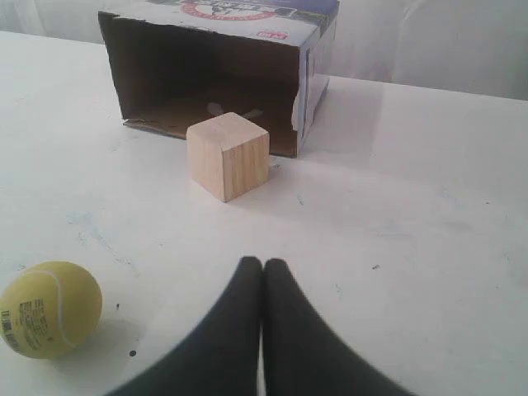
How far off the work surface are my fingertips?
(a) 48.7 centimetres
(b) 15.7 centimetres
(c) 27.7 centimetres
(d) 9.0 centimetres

b

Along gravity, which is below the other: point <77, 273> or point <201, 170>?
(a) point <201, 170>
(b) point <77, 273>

a

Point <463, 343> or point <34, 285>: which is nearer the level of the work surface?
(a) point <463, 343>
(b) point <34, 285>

a

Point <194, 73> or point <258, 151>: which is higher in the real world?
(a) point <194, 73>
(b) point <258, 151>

b

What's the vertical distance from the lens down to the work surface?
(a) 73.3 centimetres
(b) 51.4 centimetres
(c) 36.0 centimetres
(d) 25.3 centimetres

d

